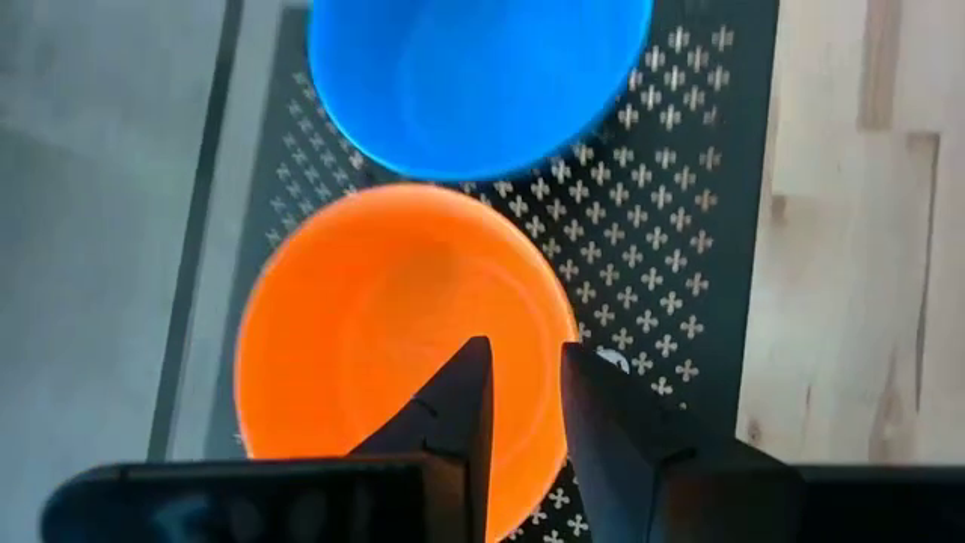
**Question:** How should I move — left/right, up/down — so the gripper aims at the rack @ x=686, y=180?
1) right 2.6 inches; up 1.0 inches
2) left 2.6 inches; down 1.0 inches
3) left 2.6 inches; up 1.0 inches
4) right 2.6 inches; down 1.0 inches
**Answer:** 1

**Question:** Should you shift left or right to be lined up with the orange bowl @ x=395, y=326?
1) right
2) left
**Answer:** 2

**Question:** How much reach is still needed along the approach axis to get level with the orange bowl @ x=395, y=326?
1) 3.6 inches
2) 12.7 inches
3) 6.8 inches
**Answer:** 1

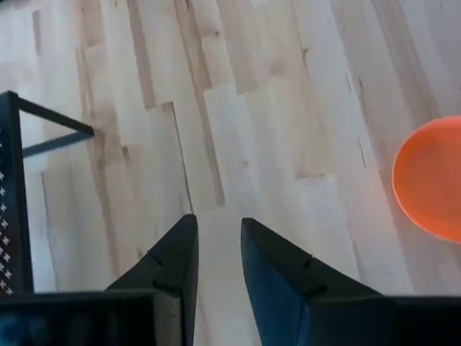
**Question:** Should you shift left or right to be lined up with the orange-red bowl @ x=448, y=180?
1) right
2) left
**Answer:** 1

**Question:** How much reach is still needed along the approach axis to get level with the orange-red bowl @ x=448, y=180?
1) 8.1 inches
2) 4.0 inches
**Answer:** 1

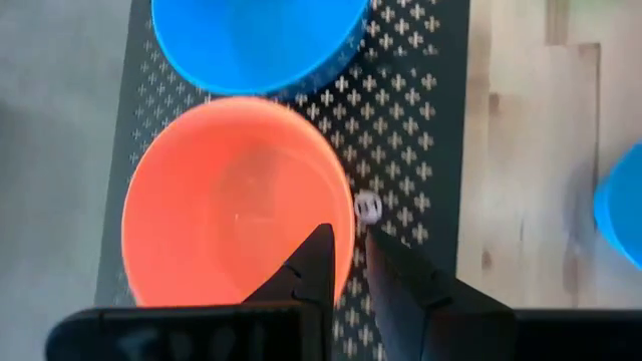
**Question:** Should you shift left or right to be lined up with the orange-red bowl @ x=236, y=201?
1) left
2) right
**Answer:** 1

**Question:** How much reach is still needed along the approach axis to get level with the orange-red bowl @ x=236, y=201?
1) 5.4 inches
2) 8.8 inches
3) 2.1 inches
4) 3.3 inches
**Answer:** 4

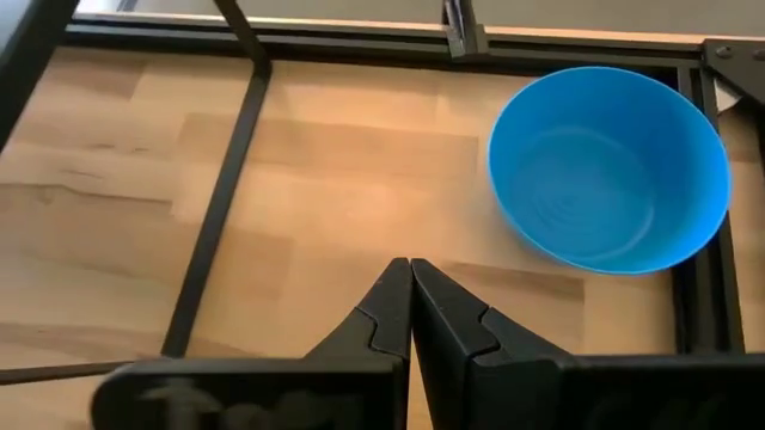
**Question:** Should you shift left or right to be lined up with the blue mini bowl @ x=610, y=167?
1) left
2) right
**Answer:** 2

**Question:** How much reach is still needed along the approach axis to get level with the blue mini bowl @ x=610, y=167?
1) 5.9 inches
2) 10.5 inches
**Answer:** 1

